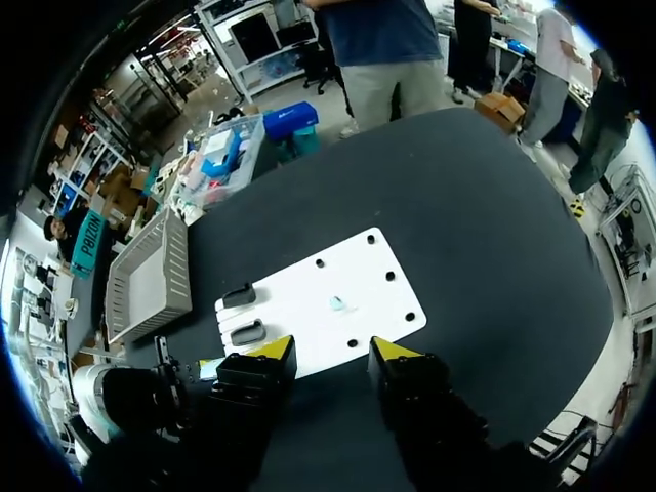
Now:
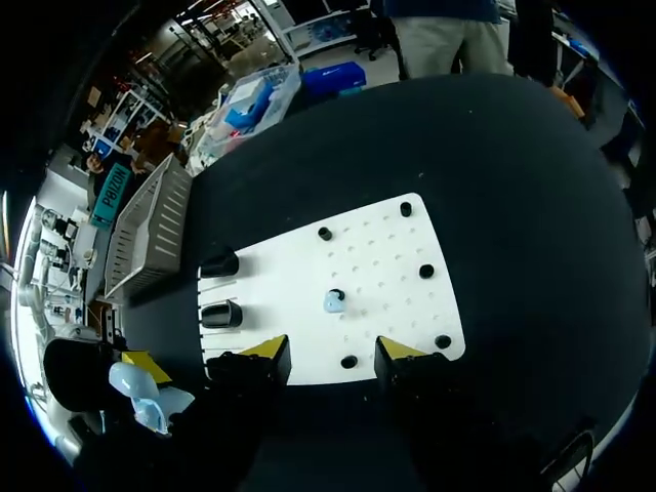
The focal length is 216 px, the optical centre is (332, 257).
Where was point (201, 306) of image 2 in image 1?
[226, 332]
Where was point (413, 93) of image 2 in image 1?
[366, 145]
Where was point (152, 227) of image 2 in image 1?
[166, 272]
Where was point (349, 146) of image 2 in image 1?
[323, 196]
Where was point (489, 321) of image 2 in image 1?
[440, 299]
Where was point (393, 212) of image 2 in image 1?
[362, 243]
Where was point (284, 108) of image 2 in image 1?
[254, 157]
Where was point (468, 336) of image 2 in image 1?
[428, 312]
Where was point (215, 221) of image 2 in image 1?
[222, 264]
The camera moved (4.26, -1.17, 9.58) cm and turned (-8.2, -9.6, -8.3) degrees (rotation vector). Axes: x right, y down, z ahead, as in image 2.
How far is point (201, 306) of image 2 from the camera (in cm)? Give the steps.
In image 1: (226, 332)
Lens distortion: too large to triangulate
Depth ≈ 25.3 cm
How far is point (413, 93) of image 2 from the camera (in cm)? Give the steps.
In image 1: (366, 145)
Lens distortion: too large to triangulate
Depth ≈ 24.5 cm
